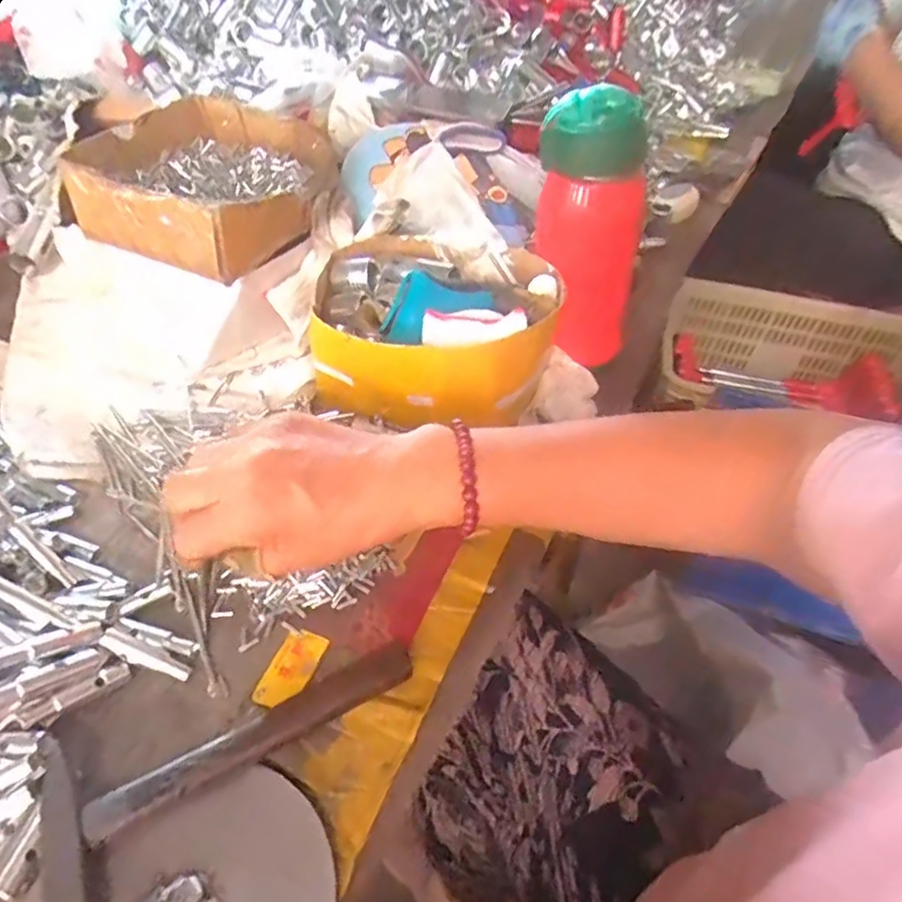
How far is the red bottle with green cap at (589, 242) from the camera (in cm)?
45.2
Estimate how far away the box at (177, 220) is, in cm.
50.1
